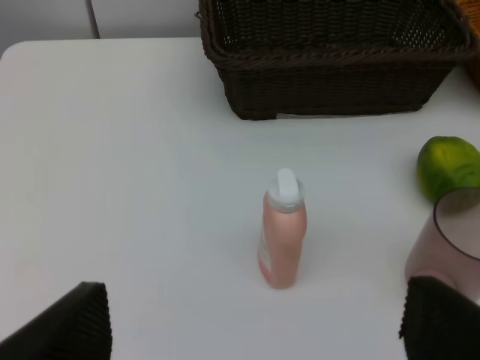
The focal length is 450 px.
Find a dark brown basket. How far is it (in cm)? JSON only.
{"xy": [330, 82], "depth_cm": 48.6}
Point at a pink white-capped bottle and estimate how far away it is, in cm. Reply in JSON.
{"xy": [283, 235], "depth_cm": 34.3}
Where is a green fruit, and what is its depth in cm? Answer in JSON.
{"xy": [449, 166], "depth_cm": 43.4}
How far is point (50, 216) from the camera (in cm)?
44.5
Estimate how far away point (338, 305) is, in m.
0.395
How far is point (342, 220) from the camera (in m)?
0.452
